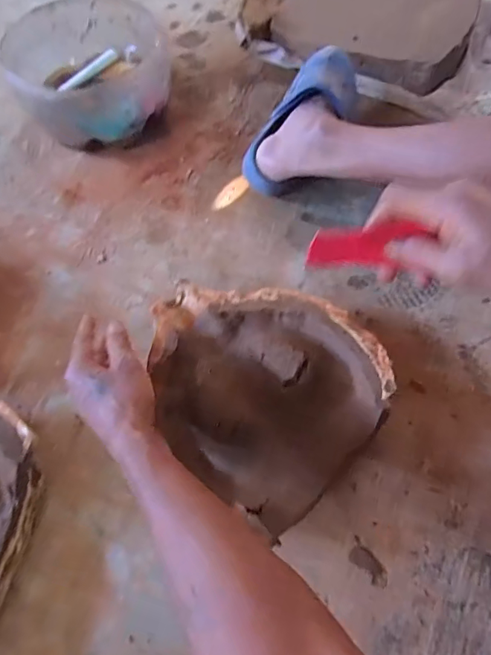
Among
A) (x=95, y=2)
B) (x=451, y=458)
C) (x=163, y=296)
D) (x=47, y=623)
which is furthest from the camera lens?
(x=95, y=2)

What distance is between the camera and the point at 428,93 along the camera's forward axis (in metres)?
0.73

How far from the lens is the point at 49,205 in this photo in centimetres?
68.9

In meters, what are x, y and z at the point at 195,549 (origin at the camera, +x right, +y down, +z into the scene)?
(-0.033, 0.144, 0.298)

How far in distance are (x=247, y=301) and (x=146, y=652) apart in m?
0.37

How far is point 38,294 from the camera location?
24.35 inches

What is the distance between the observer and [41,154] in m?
0.73

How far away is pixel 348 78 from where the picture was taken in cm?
68.0

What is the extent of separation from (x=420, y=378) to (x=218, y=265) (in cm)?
30.0

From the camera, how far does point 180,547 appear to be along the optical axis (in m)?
0.30

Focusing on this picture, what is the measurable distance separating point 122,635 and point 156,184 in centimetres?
57.9

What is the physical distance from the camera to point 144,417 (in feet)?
1.28

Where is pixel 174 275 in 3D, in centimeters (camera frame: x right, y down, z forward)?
(-9.6, -7.1, 62.4)

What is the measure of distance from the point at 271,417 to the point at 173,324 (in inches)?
6.43

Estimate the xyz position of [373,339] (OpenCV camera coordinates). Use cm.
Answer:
(14.2, 1.4, 50.1)

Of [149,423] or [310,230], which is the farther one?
[310,230]

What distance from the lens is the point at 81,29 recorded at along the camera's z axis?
2.470 feet

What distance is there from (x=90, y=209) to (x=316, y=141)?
0.34m

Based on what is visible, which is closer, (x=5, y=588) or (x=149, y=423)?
(x=149, y=423)

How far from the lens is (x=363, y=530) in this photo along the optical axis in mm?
474

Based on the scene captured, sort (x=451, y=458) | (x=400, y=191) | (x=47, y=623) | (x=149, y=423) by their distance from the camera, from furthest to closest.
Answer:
1. (x=451, y=458)
2. (x=47, y=623)
3. (x=149, y=423)
4. (x=400, y=191)

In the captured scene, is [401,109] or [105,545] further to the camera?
[401,109]

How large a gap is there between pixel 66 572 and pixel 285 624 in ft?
0.99
